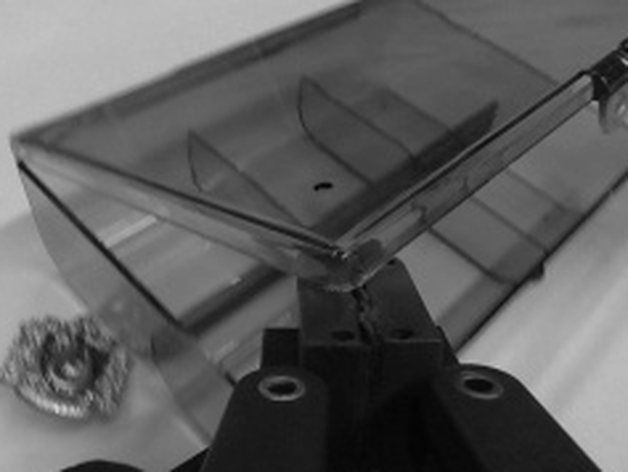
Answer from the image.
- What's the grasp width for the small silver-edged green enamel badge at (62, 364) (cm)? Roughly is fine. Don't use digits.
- three centimetres
